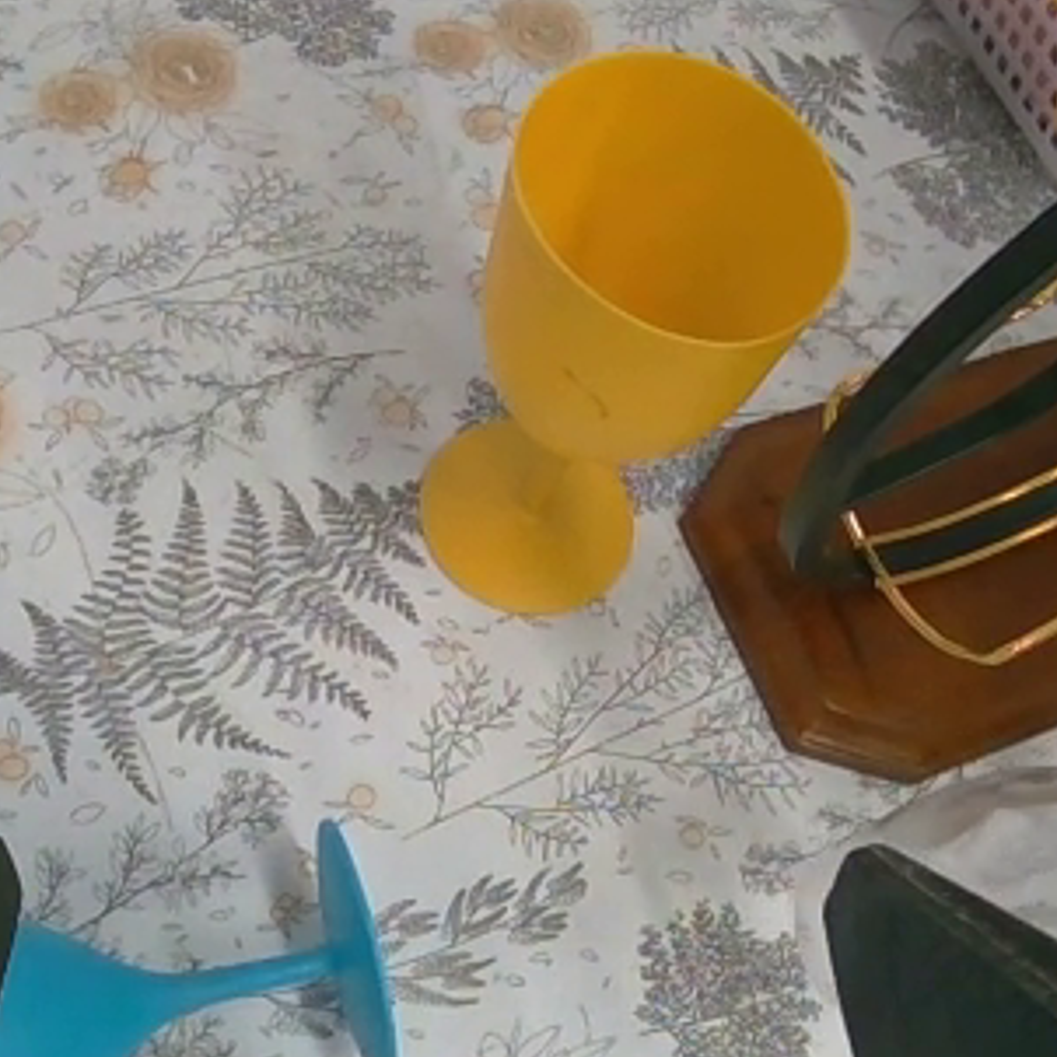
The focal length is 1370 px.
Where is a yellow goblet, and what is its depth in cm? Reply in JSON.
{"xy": [677, 229], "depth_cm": 36.4}
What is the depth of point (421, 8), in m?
0.539
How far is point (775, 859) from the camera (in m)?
0.440
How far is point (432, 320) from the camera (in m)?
0.489
